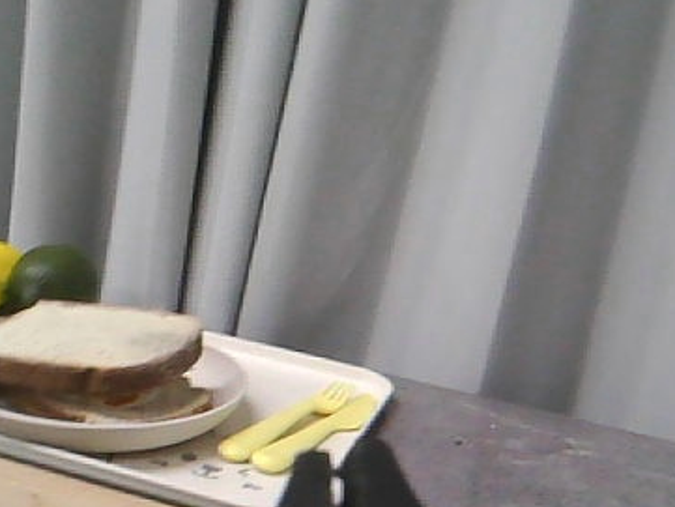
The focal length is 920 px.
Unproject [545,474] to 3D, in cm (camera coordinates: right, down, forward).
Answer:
(13.9, 14.8, 61.9)

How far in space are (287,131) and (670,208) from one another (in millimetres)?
317

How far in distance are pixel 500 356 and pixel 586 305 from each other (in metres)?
0.08

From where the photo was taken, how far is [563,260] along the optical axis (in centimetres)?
77.0

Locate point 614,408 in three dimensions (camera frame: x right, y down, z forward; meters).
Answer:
(0.234, 0.131, 0.779)

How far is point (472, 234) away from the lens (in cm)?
77.4

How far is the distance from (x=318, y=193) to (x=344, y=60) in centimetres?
11.4

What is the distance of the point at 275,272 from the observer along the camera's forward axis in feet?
2.63

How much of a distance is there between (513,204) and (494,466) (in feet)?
0.74

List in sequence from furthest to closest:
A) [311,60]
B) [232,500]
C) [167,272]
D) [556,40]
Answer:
[167,272]
[311,60]
[556,40]
[232,500]

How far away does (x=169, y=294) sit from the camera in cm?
82.7

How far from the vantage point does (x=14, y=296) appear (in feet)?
2.33

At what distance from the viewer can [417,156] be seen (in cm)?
80.9

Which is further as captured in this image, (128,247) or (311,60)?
(128,247)

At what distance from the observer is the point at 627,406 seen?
30.22 inches

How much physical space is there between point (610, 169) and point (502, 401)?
210mm

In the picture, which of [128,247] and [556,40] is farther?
[128,247]

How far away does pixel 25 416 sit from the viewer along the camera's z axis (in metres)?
0.50

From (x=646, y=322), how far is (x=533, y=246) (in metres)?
0.11

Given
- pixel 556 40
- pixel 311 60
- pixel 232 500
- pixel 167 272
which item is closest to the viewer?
pixel 232 500

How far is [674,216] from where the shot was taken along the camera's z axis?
735 millimetres

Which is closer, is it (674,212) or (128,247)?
(674,212)

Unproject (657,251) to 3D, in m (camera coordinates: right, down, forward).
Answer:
(0.258, -0.001, 0.745)
